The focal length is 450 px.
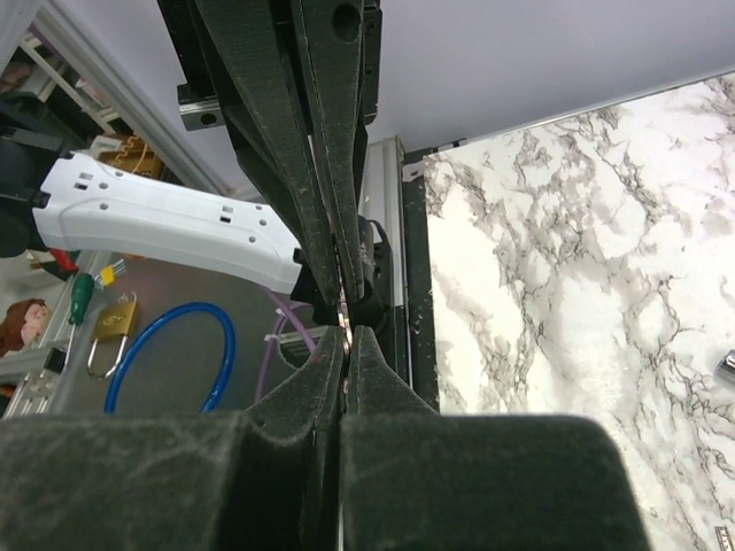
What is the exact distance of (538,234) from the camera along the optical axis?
47.7 cm

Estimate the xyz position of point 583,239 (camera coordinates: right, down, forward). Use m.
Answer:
(0.216, -0.039, 0.455)

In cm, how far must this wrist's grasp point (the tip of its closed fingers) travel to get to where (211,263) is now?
25.8

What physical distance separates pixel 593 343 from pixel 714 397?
0.093m

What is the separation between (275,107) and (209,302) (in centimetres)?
51.6

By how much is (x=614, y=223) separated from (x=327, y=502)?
47.3 centimetres

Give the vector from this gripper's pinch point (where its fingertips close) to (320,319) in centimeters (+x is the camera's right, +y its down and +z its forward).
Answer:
(-4.0, 1.9, 27.0)

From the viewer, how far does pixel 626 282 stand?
0.415 metres

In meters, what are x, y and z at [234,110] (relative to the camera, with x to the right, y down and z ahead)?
(-0.046, -0.057, 0.153)

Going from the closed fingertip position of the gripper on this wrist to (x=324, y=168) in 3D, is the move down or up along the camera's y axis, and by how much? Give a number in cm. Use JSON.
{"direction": "up", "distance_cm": 5.2}

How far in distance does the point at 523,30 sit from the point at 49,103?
2.480 metres

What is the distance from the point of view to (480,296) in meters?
0.462

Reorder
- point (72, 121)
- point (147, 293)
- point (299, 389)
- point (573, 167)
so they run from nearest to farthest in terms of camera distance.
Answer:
point (299, 389), point (573, 167), point (147, 293), point (72, 121)

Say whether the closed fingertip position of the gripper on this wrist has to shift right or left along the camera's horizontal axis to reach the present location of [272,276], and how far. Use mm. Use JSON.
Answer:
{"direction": "left", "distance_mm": 76}

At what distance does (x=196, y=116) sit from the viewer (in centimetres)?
17.2

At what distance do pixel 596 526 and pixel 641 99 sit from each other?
0.629 metres

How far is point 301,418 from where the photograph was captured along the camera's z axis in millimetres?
76

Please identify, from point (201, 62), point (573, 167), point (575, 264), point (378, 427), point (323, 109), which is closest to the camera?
point (378, 427)

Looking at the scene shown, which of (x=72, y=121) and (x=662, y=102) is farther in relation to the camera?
(x=72, y=121)

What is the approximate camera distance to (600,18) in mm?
506

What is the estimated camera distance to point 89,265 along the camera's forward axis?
2.468 feet

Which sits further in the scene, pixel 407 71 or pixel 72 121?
pixel 72 121

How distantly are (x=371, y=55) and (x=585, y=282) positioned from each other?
34.5 cm

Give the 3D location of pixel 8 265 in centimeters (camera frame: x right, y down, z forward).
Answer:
(-168.2, -5.7, 207.0)

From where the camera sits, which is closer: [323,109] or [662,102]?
[323,109]

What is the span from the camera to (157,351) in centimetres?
58.2

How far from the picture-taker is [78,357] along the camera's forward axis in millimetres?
630
